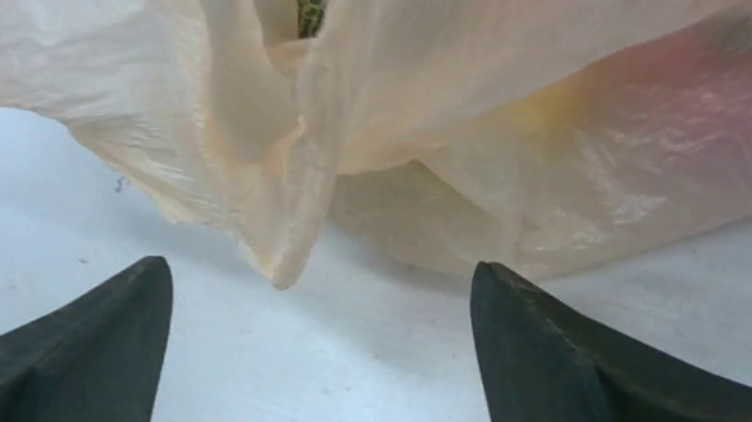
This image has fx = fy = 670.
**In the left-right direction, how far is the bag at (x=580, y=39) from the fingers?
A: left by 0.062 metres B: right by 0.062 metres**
B: right by 0.062 metres

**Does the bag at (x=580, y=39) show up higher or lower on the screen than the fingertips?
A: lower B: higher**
B: higher

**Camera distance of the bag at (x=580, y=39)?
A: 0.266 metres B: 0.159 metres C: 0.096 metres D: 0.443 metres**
B: 0.159 metres

